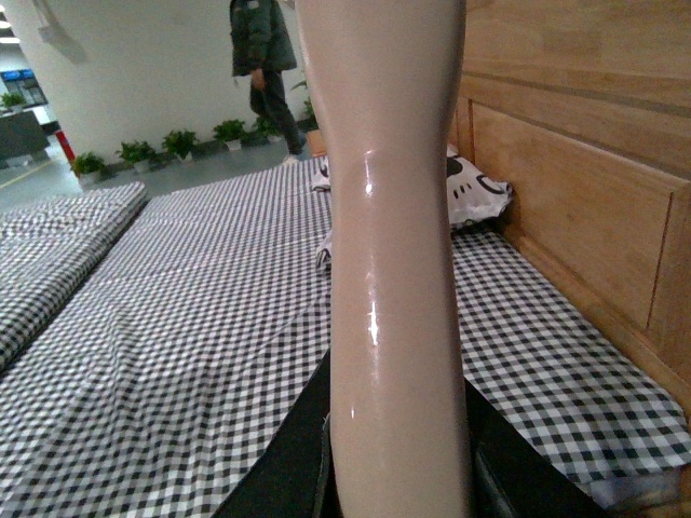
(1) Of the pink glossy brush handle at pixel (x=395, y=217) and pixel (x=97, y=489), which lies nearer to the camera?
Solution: the pink glossy brush handle at pixel (x=395, y=217)
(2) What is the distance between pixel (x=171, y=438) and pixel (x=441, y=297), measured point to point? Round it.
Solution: 62 cm
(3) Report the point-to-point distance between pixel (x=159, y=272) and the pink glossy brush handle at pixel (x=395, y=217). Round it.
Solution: 105 cm
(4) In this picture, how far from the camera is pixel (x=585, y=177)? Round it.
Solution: 56 cm
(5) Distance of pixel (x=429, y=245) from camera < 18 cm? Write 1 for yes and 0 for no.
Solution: 1
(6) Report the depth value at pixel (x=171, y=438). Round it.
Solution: 59 cm
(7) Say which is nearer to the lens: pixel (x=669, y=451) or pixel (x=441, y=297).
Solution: pixel (x=441, y=297)
